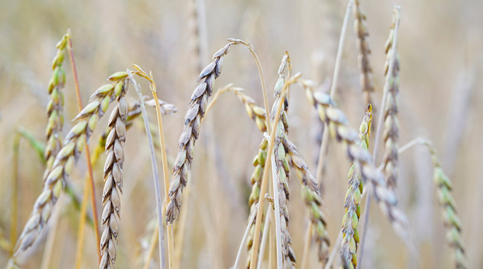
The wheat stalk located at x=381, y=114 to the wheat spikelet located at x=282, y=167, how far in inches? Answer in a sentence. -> The real-world distance between the wheat stalk located at x=381, y=114 and the wheat spikelet located at x=282, y=167 is approximately 4 inches.
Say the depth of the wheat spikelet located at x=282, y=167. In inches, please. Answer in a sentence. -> The picture puts the wheat spikelet located at x=282, y=167 at a depth of 12 inches.
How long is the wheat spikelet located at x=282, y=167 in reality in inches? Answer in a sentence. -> The length of the wheat spikelet located at x=282, y=167 is about 5 inches.
